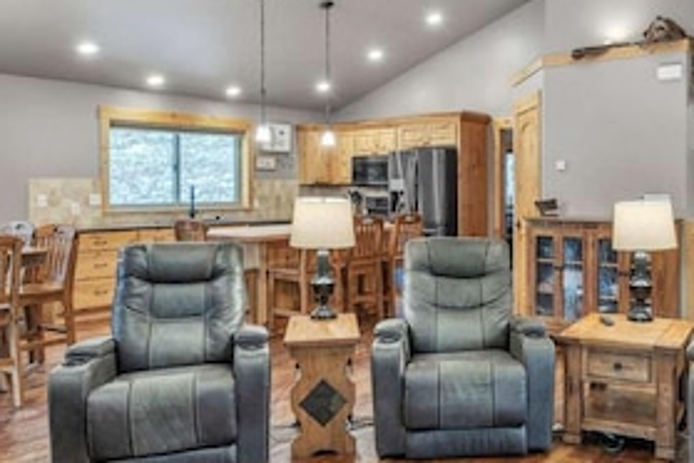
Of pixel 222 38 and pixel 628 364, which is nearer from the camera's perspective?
pixel 628 364

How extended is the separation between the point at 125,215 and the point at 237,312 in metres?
4.78

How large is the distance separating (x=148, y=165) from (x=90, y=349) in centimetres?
520

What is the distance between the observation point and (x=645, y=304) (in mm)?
3634

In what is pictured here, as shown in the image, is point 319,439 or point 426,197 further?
point 426,197

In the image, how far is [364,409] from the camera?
4.24m

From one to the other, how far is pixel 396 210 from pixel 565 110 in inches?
109

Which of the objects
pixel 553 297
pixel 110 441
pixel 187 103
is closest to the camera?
pixel 110 441

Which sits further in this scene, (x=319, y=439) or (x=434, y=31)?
(x=434, y=31)

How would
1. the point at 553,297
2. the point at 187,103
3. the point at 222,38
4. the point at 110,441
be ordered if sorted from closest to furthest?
the point at 110,441
the point at 553,297
the point at 222,38
the point at 187,103

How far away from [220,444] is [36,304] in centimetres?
239

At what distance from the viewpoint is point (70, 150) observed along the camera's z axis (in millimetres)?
7740

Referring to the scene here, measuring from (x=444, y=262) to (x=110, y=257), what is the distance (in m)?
4.60

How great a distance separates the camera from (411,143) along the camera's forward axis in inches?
322

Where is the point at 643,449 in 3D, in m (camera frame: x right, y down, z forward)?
(1.50, 1.10, 3.34)

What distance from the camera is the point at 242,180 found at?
9.08 meters

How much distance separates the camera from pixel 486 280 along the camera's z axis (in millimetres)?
3798

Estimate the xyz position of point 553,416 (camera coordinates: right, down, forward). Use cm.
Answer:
(108, 96, 352)

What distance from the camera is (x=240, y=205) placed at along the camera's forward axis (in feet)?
29.7

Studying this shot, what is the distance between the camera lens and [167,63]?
750 centimetres

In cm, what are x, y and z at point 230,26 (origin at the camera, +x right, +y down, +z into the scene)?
(-104, -195, 685)

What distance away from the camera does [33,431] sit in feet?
13.9

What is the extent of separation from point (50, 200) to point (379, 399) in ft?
17.2
